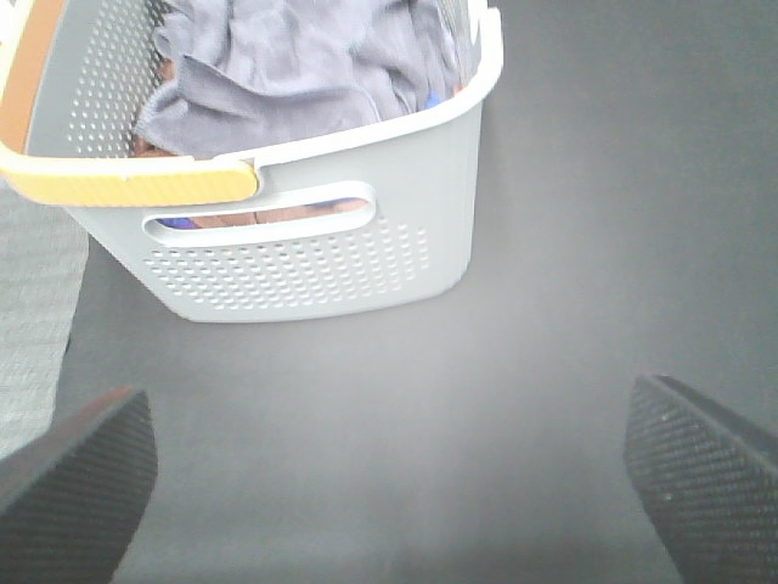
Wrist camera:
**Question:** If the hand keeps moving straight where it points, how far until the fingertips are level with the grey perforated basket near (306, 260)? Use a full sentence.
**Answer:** The forward distance from the fingertips along the tool axis to the grey perforated basket near (306, 260) is 0.234 meters.

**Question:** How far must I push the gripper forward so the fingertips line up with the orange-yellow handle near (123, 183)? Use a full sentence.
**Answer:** The remaining forward travel before the fingers are even with the orange-yellow handle near (123, 183) is 0.170 meters.

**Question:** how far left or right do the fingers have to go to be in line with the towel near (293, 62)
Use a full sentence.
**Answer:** The horizontal offset in the image from the tool tip to the towel near (293, 62) is 0.069 meters left.

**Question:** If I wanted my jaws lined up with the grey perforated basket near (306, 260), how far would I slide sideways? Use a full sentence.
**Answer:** For the fingers to line up with the grey perforated basket near (306, 260), the hand should shift 0.045 meters left.

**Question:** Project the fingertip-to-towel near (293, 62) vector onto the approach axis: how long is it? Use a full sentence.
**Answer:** The axial distance from the jaws to the towel near (293, 62) is 0.409 meters.

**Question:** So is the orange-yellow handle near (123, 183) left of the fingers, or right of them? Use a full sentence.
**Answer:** For alignment with the orange-yellow handle near (123, 183), the direction of travel is left.

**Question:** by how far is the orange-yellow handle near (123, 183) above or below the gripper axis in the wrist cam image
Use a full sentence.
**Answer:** In the gripper's own frame, the orange-yellow handle near (123, 183)'s up/down displacement from the approach line is 0.010 meters up.

